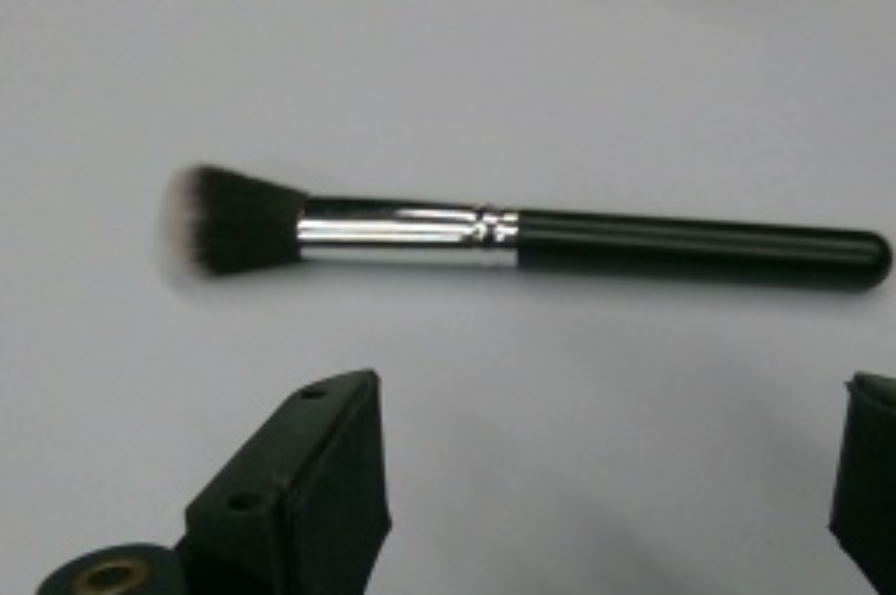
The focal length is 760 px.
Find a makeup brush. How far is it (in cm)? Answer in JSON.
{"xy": [264, 225], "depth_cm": 15.9}
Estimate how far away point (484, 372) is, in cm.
15.2
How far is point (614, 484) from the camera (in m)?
0.140
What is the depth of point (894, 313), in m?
0.152
